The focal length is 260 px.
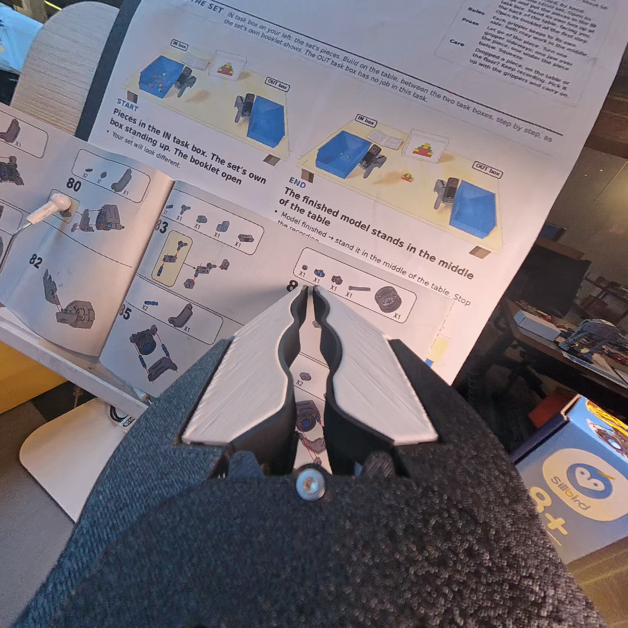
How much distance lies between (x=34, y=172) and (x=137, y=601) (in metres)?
0.265

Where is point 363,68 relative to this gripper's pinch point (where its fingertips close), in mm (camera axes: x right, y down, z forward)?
(29, -131, 3)

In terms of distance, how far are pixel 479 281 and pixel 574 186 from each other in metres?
4.314

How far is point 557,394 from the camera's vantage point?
169.2 centimetres

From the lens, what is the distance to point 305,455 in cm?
15.3

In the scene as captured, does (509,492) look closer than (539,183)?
Yes

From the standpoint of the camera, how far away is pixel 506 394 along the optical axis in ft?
6.014

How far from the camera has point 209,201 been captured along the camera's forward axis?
0.526 feet

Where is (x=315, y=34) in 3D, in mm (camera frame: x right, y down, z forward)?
(1, -170, 160)

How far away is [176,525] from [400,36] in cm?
24.2

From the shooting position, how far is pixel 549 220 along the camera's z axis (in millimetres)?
2990

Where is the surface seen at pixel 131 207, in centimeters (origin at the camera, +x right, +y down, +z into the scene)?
(-11.3, -6.6, 16.4)

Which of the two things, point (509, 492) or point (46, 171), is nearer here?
point (509, 492)

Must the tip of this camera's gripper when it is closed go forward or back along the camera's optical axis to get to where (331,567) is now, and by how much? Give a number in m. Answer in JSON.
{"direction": "back", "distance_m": 0.111}

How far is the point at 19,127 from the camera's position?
0.181 m

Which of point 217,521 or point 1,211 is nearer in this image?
point 217,521

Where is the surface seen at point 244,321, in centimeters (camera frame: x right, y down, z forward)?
(-4.1, 0.4, 15.6)

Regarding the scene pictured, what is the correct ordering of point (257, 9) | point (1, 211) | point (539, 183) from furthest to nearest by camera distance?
point (1, 211)
point (257, 9)
point (539, 183)

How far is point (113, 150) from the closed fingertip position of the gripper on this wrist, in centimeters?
16.8

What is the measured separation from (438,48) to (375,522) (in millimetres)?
229

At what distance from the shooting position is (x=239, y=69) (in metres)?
0.164

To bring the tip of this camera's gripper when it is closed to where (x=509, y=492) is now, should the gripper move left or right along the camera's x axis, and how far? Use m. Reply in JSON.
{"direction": "right", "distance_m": 0.040}

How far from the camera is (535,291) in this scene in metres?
1.795

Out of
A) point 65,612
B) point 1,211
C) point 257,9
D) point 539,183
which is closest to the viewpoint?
point 65,612

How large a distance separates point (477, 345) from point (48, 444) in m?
2.385

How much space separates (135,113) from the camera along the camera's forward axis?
6.85 inches

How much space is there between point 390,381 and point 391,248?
9.4 cm
